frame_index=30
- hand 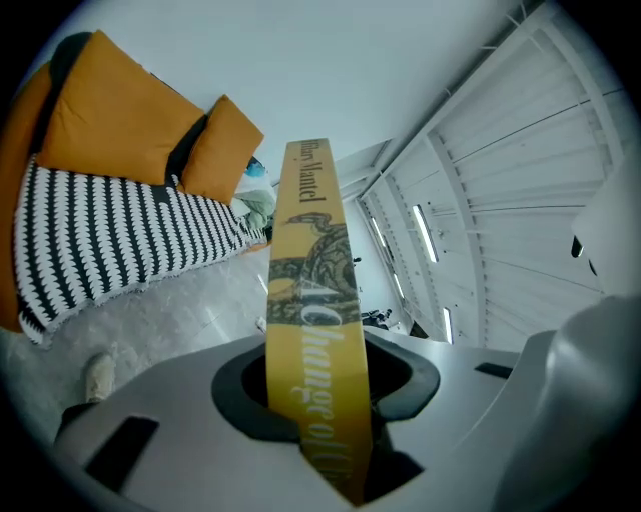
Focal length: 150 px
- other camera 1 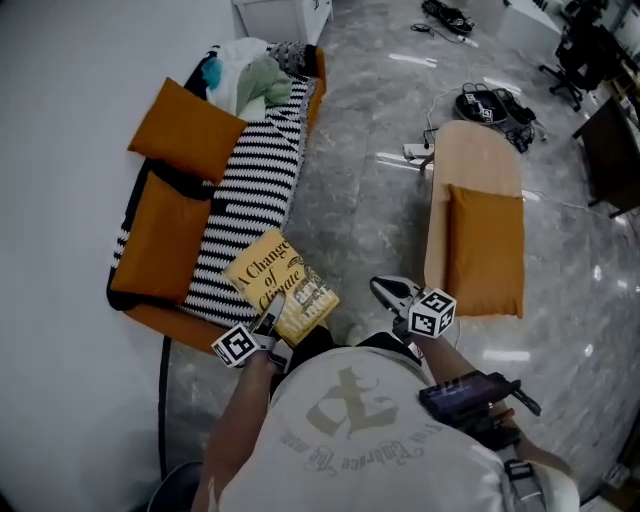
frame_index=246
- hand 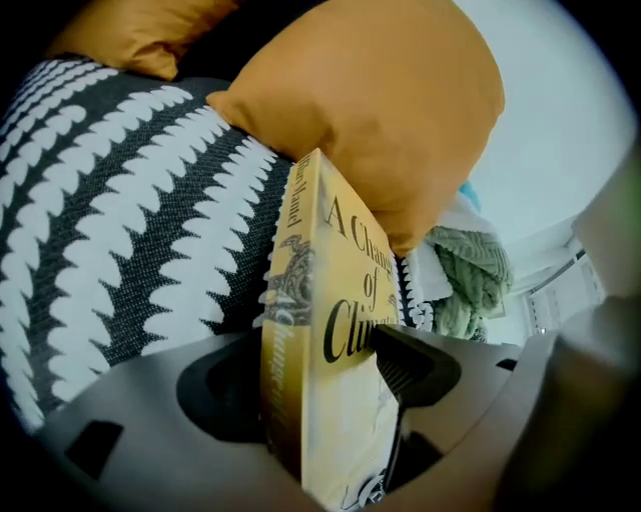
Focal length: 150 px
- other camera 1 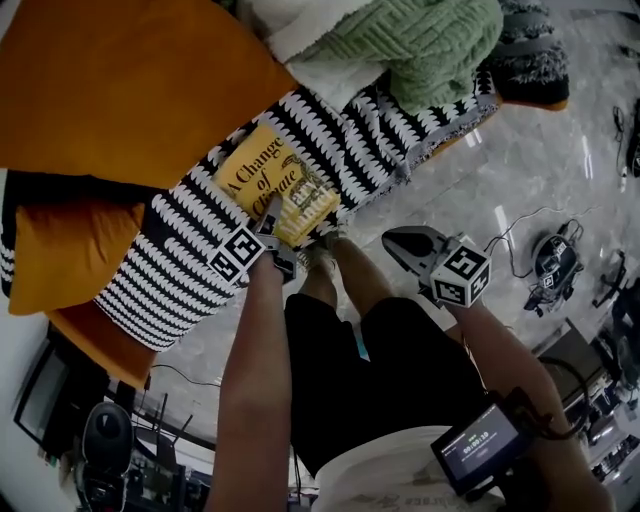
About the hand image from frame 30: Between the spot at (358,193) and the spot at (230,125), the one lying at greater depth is the spot at (358,193).
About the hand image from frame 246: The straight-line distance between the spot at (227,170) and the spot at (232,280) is 94 millimetres.
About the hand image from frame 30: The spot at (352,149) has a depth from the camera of 1630 millimetres.
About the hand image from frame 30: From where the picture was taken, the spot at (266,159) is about 1116 millimetres away.
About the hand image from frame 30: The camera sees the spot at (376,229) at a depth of 4932 millimetres.
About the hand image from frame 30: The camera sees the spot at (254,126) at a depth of 643 millimetres.
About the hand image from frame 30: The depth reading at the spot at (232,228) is 849 millimetres.
